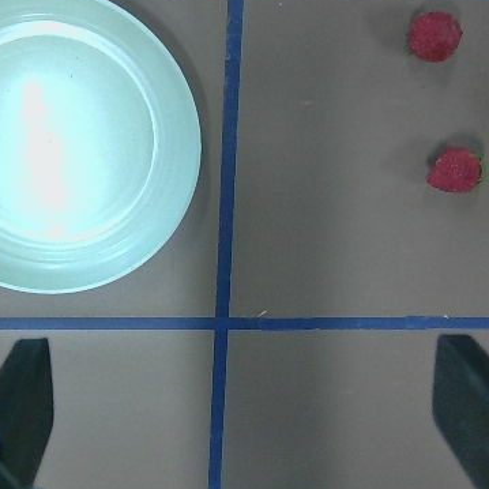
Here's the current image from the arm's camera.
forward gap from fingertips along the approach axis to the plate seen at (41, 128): 26.0 cm
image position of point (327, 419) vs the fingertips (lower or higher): lower
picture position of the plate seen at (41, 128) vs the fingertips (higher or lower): higher
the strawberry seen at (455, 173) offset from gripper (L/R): 14.9 cm right
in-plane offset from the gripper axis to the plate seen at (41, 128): 11.7 cm left / 2.8 cm up
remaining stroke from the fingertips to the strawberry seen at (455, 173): 25.8 cm
